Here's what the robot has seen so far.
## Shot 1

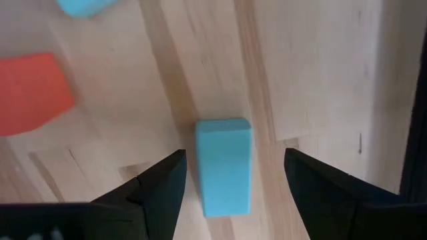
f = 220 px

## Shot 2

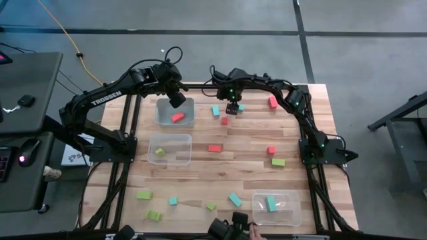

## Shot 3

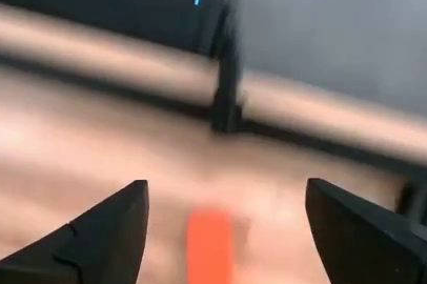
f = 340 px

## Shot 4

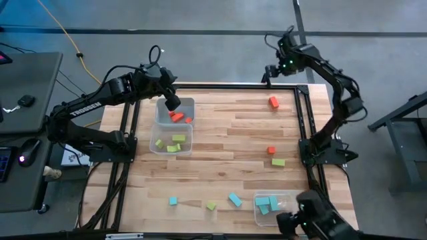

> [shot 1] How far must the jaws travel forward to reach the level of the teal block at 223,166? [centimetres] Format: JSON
{"value_cm": 0.9}
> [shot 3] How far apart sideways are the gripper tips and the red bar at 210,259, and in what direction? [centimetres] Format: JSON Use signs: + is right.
{"right_cm": -0.3}
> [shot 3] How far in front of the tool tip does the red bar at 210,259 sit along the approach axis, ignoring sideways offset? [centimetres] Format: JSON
{"value_cm": 9.3}
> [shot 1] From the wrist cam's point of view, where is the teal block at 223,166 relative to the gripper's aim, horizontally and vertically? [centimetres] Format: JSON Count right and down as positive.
{"right_cm": -0.7, "down_cm": 1.1}
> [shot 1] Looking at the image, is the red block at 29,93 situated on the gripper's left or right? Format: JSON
{"value": "left"}
